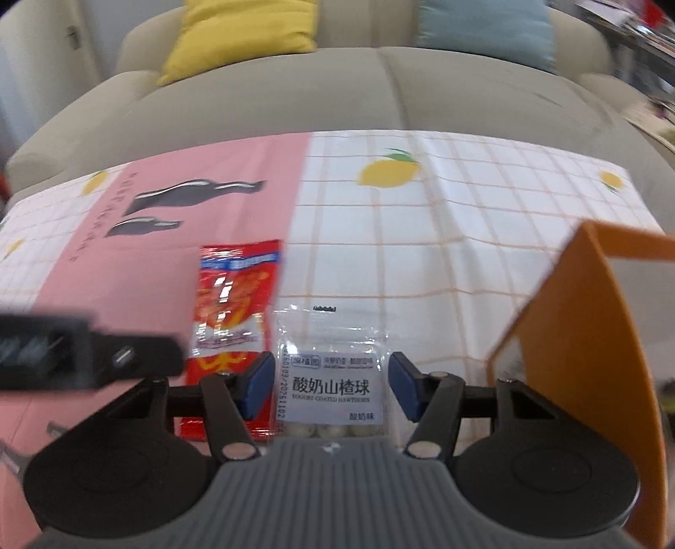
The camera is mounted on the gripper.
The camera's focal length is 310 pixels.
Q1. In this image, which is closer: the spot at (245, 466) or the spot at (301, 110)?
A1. the spot at (245, 466)

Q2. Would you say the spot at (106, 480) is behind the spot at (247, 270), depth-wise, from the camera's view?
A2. nope

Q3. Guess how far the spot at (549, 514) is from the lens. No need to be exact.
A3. roughly 32 mm

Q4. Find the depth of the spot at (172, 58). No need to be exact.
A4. roughly 652 mm

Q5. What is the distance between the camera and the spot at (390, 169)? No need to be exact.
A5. roughly 307 mm

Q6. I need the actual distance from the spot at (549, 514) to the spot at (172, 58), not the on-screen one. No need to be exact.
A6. roughly 1059 mm

